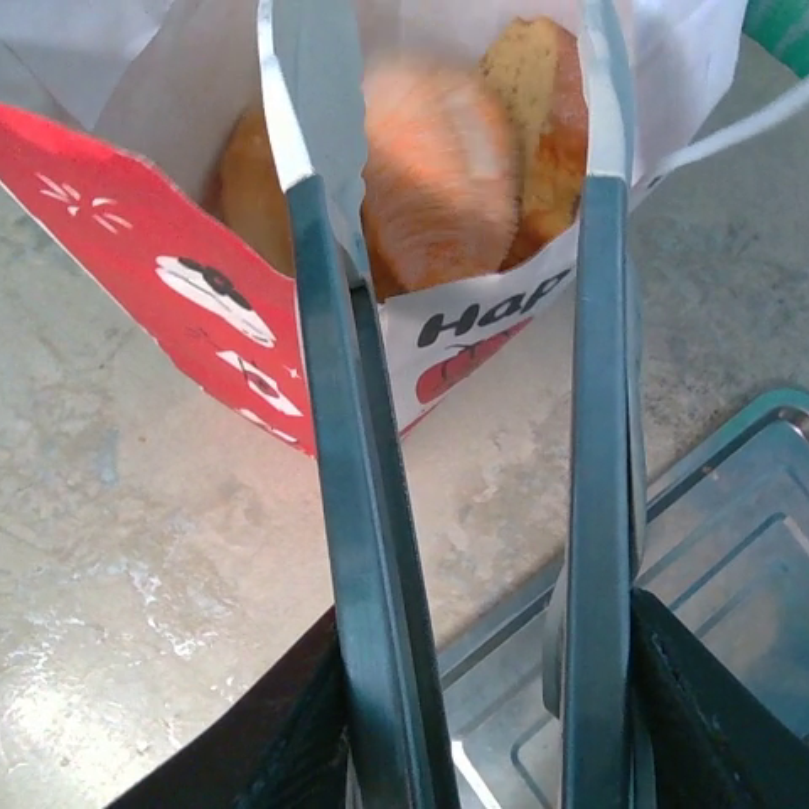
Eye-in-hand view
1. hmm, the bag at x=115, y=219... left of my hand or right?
left
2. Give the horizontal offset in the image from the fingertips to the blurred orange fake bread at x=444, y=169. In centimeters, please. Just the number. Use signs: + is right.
-2.1
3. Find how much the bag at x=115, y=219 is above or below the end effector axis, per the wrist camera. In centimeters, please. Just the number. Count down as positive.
-3.9
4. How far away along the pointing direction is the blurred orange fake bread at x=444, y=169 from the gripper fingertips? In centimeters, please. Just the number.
20.8
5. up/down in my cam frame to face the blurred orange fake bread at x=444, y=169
up
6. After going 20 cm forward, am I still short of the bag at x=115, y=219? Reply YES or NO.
NO
